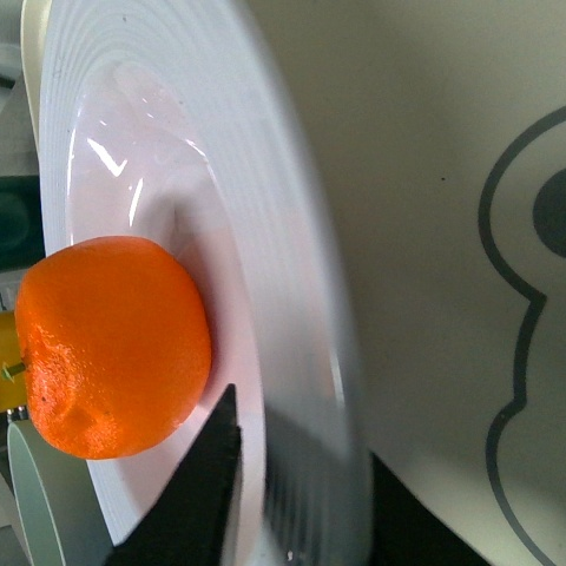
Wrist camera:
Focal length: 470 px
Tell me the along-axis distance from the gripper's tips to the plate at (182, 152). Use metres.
0.074 m.
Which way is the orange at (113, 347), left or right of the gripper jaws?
Left.
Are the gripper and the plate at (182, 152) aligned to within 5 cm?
Yes.
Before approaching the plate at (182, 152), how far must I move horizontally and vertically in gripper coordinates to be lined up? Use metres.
0.019 m to the left, then 0.033 m up.
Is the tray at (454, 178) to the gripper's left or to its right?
Right.
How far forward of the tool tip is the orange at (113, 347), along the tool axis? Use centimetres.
3.0 cm.
